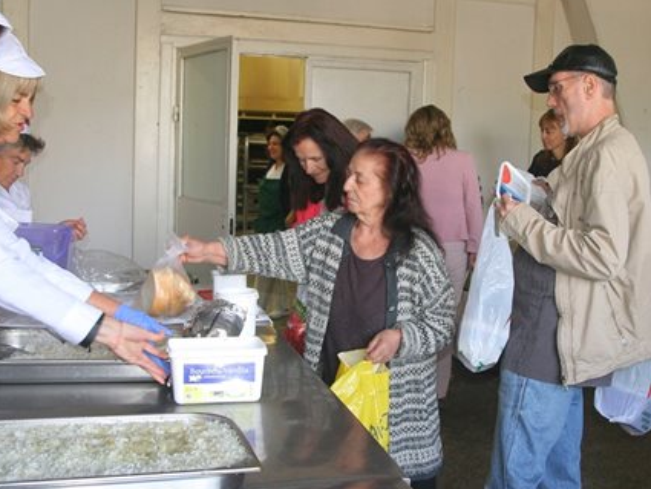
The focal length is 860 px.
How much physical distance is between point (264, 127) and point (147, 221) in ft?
7.94

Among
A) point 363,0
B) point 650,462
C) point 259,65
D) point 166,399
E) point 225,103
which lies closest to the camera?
point 166,399

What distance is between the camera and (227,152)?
4.41 metres

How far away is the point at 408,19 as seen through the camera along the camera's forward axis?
5303 millimetres

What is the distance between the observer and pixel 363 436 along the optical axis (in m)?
1.56

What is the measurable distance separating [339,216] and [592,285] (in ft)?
2.23

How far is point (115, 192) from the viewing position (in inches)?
195

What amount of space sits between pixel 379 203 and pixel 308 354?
1.44ft

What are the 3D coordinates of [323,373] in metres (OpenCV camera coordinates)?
(0.00, 0.34, 2.28)

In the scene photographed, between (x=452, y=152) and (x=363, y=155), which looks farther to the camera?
(x=452, y=152)

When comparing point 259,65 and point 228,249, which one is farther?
point 259,65

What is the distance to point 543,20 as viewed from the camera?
555cm

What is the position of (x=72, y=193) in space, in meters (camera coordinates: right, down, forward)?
(-1.42, -0.28, 4.88)

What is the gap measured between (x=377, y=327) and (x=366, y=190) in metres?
0.35

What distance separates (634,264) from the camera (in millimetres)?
2098

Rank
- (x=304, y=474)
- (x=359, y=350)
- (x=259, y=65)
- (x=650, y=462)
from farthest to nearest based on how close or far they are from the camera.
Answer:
(x=259, y=65), (x=650, y=462), (x=359, y=350), (x=304, y=474)

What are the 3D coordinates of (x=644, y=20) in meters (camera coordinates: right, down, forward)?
(2.03, -1.43, 5.46)

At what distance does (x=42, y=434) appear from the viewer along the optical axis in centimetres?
140

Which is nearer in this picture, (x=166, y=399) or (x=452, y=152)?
(x=166, y=399)

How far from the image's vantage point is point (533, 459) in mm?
2194

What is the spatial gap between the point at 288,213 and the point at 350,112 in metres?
2.01

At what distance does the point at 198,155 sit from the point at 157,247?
64 cm

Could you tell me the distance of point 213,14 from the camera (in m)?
4.94
